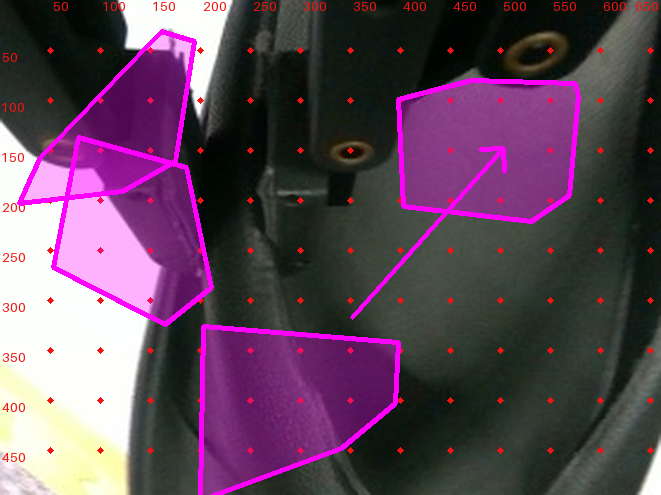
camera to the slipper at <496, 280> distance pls 5.8 inches or so.
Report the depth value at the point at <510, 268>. Roughly 5.8 inches.
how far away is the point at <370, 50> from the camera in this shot About 2.2 inches.
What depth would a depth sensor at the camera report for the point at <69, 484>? Around 13.5 inches.
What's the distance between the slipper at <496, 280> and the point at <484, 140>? That's roughly 1.5 inches.
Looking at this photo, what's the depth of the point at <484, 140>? 5.8 inches, roughly.
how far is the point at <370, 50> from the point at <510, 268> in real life About 4.2 inches apart.
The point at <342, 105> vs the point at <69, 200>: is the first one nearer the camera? yep
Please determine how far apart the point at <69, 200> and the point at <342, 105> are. Close to 12.2 inches.
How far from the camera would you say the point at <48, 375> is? Maybe 12.8 inches.
